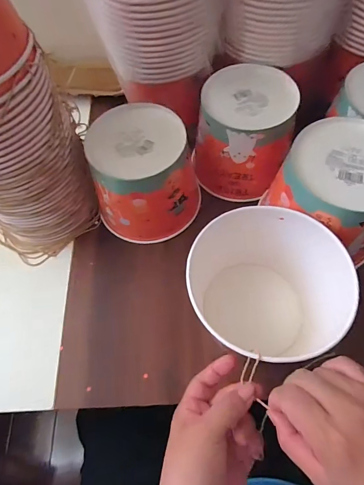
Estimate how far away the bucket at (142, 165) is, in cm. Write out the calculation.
Edge pixels: (125, 104), (160, 242)
Actual size ~ 20.8 cm
Apparent size = sqrt((160 - 125)**2 + (242 - 104)**2) = 142 px
Focal length ~ 330 px
Distance = focal length * actual size / apparent size = 330 * 20.8 / 142 = 48.3 cm
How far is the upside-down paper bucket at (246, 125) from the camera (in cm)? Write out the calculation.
Edge pixels: (246, 64), (246, 202)
Actual size ~ 20.7 cm
Apparent size = 202 - 64 = 138 px
Distance = focal length * actual size / apparent size = 330 * 20.7 / 138 = 49.5 cm
